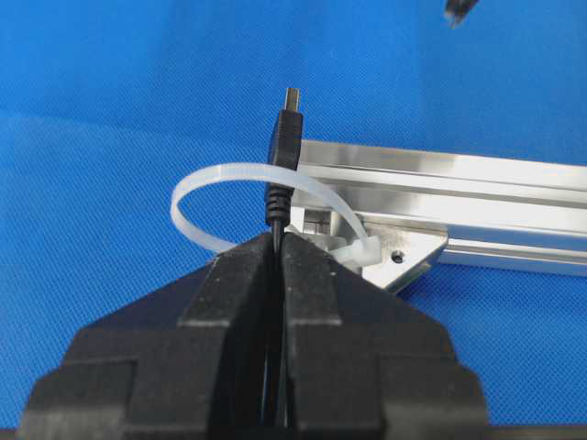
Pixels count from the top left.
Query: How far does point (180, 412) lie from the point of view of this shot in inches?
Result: around 2.7 inches
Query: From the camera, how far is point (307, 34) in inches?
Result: around 11.0 inches
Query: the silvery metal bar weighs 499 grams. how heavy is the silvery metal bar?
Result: 499 grams
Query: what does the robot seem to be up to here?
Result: it seems to be handling a thin dark rod next to a metal bar.
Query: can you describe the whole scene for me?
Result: a black gripper comes in from the bottom of the view, with a thin dark rod-like piece sticking up in the middle. next to it is a shiny metal bar running off to the right, with a translucent white strip curving around in front. everything sits over a plain blue background.
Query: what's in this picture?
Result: a dark gripper reaches toward a silvery metal bar with a white curved plastic strip on it, all over a blue surface.
